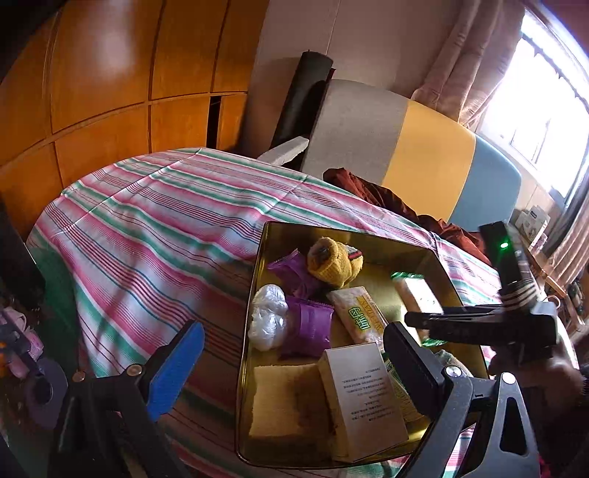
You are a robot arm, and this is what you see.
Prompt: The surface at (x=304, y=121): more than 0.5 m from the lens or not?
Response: Yes.

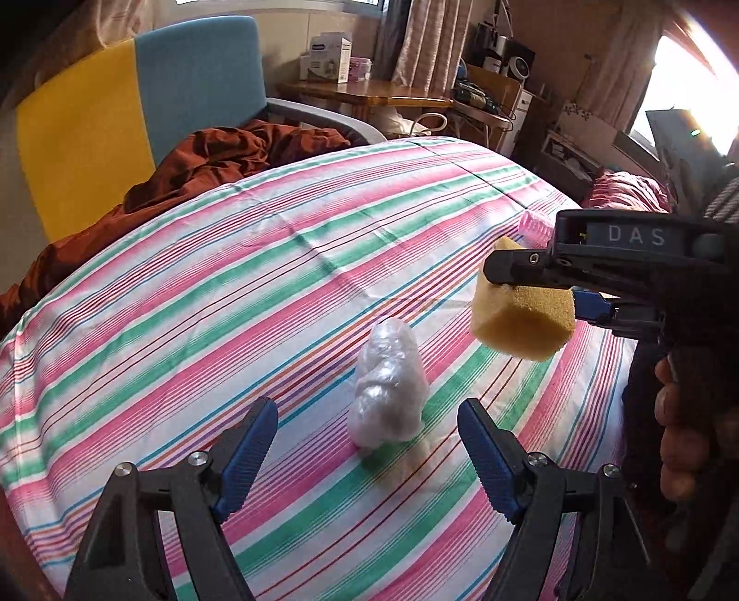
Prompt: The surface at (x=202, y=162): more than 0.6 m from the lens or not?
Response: No.

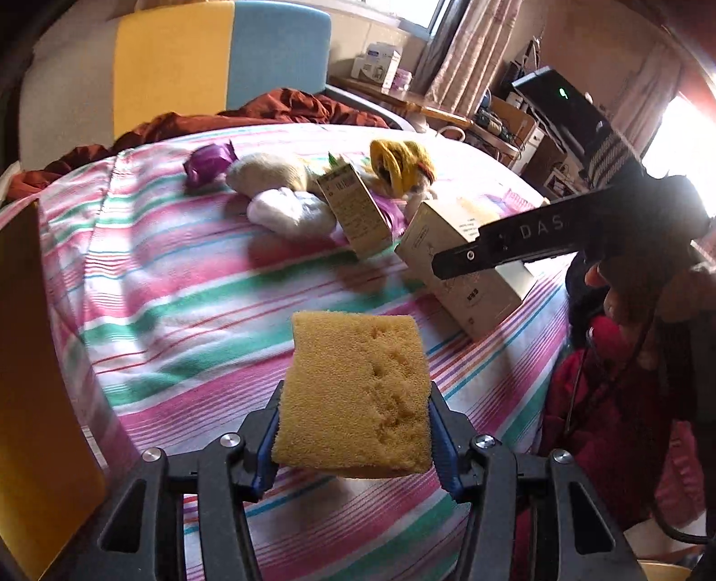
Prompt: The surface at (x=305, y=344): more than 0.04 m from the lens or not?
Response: Yes.

